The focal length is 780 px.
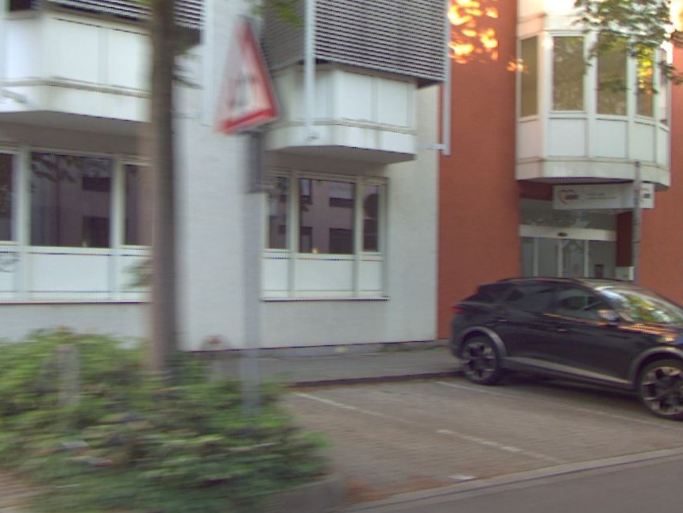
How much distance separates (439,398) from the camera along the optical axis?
980cm

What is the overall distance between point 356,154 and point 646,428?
7.06 metres

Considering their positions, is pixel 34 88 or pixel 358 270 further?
pixel 358 270

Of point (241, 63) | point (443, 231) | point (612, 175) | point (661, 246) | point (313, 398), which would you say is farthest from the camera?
point (661, 246)

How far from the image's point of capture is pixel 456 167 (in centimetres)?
1627

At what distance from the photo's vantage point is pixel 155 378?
17.2 ft

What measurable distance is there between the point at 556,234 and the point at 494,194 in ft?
17.2

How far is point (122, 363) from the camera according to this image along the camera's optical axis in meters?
5.82

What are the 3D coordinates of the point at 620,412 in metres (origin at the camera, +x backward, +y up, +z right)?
(-9.50, -1.69, 3.07)

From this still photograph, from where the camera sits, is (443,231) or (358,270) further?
(443,231)

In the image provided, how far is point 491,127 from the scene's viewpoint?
1689cm

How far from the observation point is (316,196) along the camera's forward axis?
17.5 m

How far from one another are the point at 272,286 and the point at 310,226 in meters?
4.61

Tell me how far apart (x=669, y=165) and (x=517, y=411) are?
14108mm

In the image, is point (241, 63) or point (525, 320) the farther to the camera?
point (525, 320)

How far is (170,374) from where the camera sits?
533 centimetres

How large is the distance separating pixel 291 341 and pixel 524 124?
7.21 metres

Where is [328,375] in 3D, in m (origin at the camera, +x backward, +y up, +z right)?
(-10.69, -1.55, -0.20)

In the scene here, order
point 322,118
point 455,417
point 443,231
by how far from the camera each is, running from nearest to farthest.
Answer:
point 455,417 < point 322,118 < point 443,231

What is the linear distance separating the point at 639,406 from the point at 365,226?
7.23 m

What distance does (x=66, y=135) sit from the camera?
10635mm

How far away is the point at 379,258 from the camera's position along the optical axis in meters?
14.7

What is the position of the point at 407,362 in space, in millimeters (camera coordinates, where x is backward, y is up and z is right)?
(-12371, -1559, 962)
